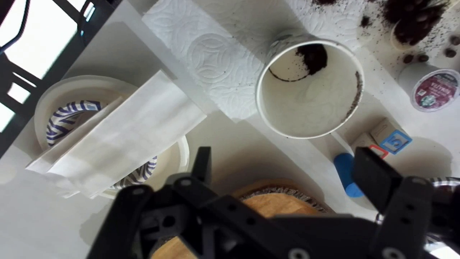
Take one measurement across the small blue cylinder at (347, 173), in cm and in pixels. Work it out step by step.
Actual span ≈ 6.5 cm
Edges: (341, 153), (354, 197)
Span in the image = √((354 − 341)² + (197 − 153)²) = 46 px
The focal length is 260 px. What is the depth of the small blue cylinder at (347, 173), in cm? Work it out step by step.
Depth = focal length × actual span / span in the image = 260 × 6.5 / 46 = 36.7 cm
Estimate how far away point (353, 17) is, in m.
0.286
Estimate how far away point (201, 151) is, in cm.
15.0
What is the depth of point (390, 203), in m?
0.094
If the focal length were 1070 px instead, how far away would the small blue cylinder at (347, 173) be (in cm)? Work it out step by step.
Depth = focal length × actual span / span in the image = 1070 × 6.5 / 46 = 151.2 cm
